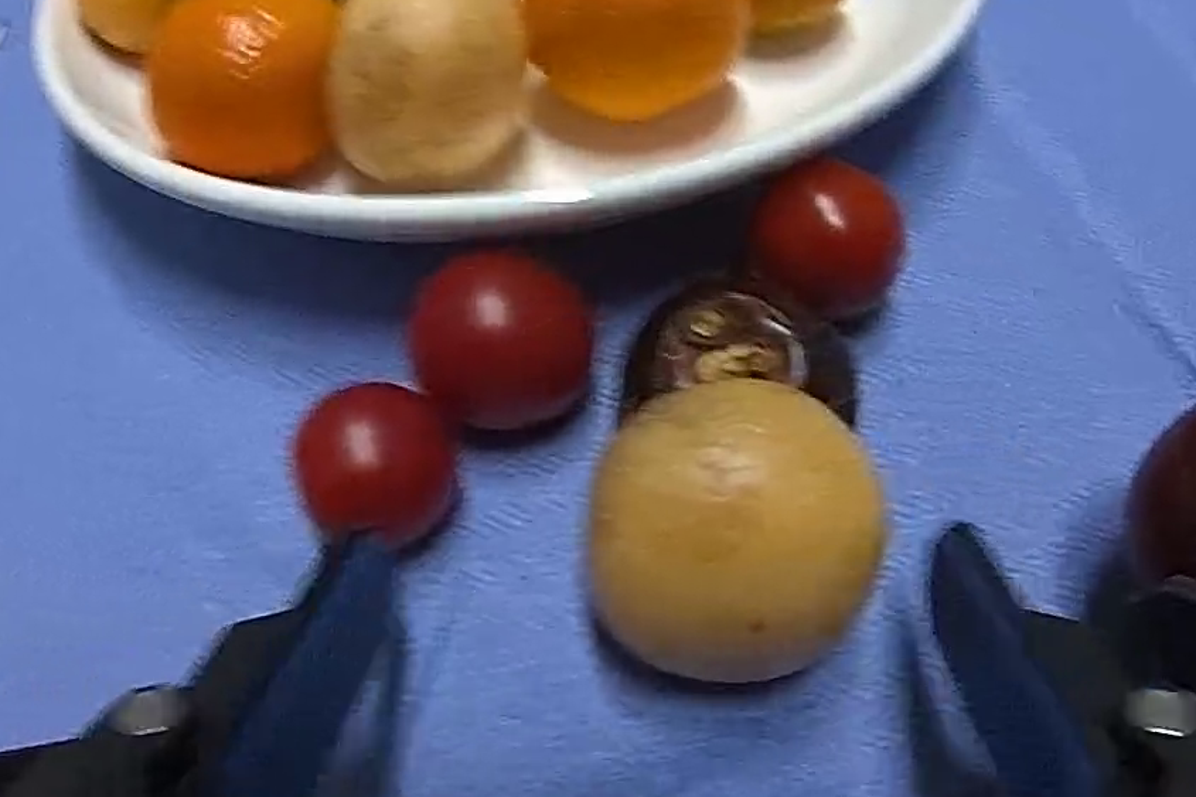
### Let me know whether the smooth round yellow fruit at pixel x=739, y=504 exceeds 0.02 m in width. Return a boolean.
true

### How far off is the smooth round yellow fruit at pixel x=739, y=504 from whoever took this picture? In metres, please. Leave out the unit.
0.101

